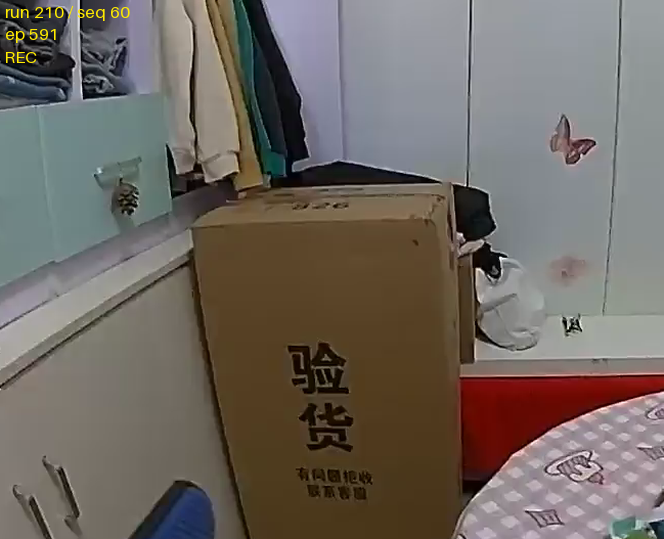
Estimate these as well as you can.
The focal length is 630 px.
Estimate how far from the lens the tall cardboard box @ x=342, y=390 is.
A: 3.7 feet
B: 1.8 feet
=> A
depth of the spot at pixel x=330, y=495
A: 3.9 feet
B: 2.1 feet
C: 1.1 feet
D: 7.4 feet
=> A
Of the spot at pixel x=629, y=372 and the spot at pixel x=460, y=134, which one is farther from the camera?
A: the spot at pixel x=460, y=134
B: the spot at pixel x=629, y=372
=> A
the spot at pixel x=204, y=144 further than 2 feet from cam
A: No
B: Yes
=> B
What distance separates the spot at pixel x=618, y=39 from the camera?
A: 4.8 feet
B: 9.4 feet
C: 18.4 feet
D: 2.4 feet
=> A
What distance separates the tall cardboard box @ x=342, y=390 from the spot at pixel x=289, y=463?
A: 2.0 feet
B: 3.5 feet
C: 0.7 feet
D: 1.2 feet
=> C
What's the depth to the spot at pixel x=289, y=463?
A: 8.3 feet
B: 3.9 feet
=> B
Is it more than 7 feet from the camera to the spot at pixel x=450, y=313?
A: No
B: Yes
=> A
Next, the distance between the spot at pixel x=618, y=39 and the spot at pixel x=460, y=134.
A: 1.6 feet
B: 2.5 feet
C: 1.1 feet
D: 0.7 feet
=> A
